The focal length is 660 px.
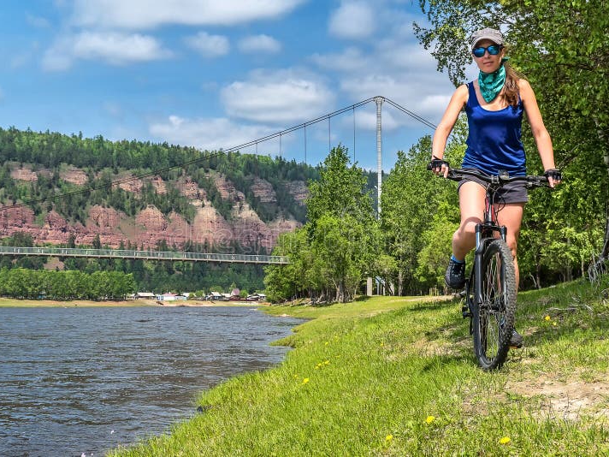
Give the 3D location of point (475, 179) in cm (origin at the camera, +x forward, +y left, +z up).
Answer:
(609, -158, 45)

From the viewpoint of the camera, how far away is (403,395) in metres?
6.06

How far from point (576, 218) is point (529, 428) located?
1441 centimetres

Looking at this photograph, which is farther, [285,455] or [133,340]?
[133,340]

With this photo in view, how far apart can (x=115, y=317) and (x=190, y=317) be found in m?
7.91

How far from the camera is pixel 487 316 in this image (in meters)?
6.20

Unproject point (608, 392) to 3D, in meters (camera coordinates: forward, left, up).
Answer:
(5.14, -2.37, -1.28)

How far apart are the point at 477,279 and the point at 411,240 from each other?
6835 centimetres

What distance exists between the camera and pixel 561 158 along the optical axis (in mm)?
14333

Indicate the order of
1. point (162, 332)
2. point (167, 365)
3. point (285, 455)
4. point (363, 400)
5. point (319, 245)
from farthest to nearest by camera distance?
point (319, 245)
point (162, 332)
point (167, 365)
point (363, 400)
point (285, 455)

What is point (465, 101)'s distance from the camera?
20.4 ft

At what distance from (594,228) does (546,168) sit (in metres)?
33.6

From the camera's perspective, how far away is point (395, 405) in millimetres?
5797

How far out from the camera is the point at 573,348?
22.2ft

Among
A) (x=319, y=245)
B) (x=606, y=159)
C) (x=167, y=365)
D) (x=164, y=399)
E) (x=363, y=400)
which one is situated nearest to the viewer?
(x=363, y=400)

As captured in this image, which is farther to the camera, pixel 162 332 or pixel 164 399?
pixel 162 332

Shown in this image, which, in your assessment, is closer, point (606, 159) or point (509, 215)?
point (509, 215)

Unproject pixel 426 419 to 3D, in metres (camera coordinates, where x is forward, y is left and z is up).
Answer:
(4.88, -0.90, -1.42)

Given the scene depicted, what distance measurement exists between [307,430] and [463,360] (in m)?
2.00

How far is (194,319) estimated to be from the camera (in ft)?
204

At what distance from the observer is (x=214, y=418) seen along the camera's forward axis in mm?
8505

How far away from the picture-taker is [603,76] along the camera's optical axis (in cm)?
996

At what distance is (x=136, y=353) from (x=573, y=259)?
85.6 ft
